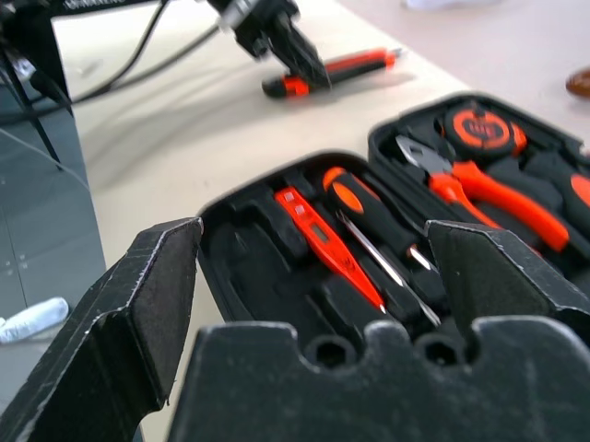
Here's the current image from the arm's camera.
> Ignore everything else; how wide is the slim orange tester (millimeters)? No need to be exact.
18 mm
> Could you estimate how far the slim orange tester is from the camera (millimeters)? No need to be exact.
232 mm
